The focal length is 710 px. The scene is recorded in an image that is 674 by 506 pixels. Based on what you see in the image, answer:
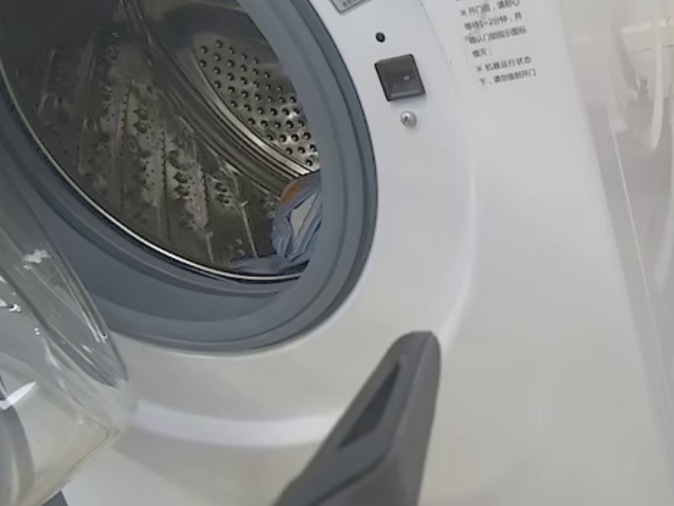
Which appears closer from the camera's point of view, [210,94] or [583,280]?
[583,280]

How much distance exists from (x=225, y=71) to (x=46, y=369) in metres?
0.513

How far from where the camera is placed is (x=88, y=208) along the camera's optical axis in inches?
25.20

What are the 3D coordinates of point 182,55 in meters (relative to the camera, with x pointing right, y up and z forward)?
(-0.160, 0.213, 0.863)

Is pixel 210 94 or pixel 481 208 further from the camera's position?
pixel 210 94

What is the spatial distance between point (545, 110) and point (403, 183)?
4.14 inches

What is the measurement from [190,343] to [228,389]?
4.5 centimetres

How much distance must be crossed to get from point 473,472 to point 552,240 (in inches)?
8.32

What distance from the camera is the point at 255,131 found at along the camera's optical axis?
0.883 metres

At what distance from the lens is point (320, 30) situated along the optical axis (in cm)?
38.8

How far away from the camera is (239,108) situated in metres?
0.870

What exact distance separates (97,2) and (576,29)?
0.615 meters

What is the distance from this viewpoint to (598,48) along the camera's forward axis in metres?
0.349

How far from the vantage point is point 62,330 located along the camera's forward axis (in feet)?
1.421

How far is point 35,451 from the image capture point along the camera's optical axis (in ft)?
1.265

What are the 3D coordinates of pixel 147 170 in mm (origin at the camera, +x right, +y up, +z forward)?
(-185, 82, 814)

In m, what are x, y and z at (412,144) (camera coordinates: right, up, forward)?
(0.041, 0.059, 0.399)

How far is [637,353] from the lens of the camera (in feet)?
1.266

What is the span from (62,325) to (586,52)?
31.3cm

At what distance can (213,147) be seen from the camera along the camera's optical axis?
2.855 feet
